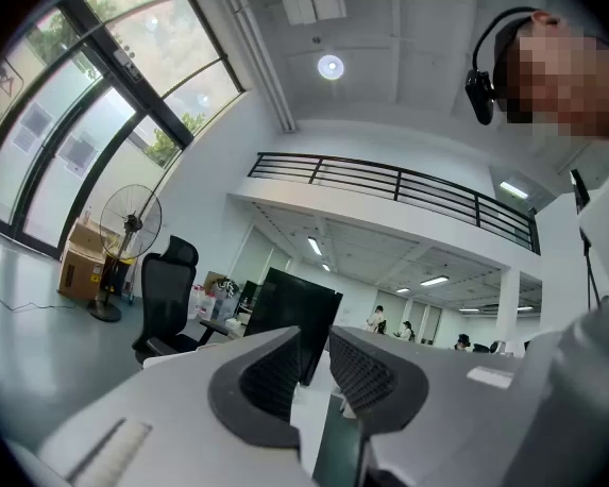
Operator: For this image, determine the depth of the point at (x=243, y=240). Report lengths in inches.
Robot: about 154.5 inches
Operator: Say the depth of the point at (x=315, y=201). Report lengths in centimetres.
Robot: about 252.7 centimetres
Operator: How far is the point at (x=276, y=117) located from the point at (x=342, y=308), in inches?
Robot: about 240.5 inches
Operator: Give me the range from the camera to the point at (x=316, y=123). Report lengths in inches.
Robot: about 134.4 inches
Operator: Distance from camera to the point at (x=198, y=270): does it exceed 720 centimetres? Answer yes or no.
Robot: no
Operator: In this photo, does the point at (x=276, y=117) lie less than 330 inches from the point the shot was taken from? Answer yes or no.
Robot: yes
